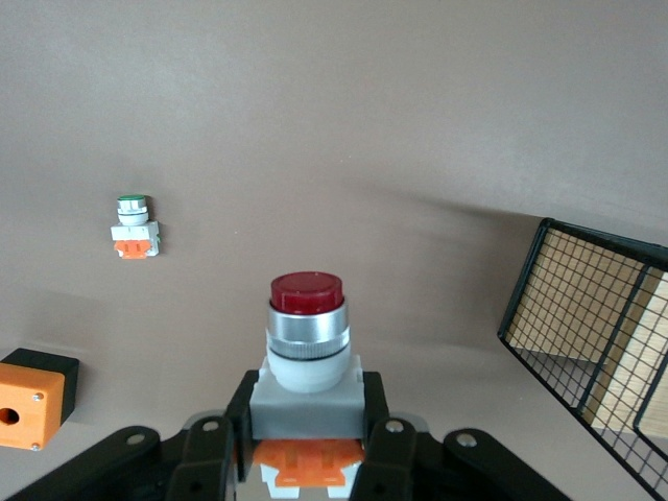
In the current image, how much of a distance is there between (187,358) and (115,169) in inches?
9.01

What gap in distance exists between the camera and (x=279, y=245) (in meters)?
0.452

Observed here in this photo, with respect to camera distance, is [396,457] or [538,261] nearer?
[396,457]

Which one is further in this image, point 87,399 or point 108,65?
point 87,399

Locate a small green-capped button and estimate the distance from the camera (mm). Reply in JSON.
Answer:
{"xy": [137, 224], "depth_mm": 409}

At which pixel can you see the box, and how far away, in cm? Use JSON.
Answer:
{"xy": [27, 397], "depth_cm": 41.5}

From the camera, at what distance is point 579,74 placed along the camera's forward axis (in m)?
0.421

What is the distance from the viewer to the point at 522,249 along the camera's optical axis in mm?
474

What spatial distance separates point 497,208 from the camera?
0.457m

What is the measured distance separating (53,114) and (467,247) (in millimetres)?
456

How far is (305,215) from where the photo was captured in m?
0.444

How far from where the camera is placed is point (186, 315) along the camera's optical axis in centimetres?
46.8

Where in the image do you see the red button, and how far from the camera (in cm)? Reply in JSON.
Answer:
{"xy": [307, 344], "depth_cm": 12.4}

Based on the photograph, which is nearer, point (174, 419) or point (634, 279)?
point (634, 279)

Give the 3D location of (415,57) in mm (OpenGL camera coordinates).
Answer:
(79, 198, -405)

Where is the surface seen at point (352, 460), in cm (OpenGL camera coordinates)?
(0.5, -6.7, -13.1)

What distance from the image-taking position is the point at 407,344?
1.641 ft

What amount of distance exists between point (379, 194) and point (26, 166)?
0.364 meters

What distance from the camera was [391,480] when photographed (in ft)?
0.284

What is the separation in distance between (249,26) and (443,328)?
0.392 metres
